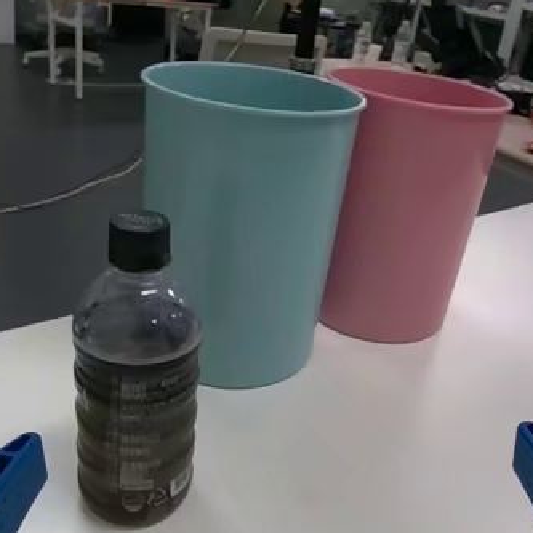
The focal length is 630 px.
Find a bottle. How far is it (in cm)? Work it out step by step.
Pixel: (136, 394)
Endpoints: (74, 368), (199, 368)
Span in pixels = 199 - 74 = 125 px
Physical span: about 6.5 cm
Depth = focal length * physical span / span in pixels = 630 * 6.5 / 125 = 32.8 cm
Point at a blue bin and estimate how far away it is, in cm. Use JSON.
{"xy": [240, 220], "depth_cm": 42.5}
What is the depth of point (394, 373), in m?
0.543
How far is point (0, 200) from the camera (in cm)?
280.9
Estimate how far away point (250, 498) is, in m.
0.394
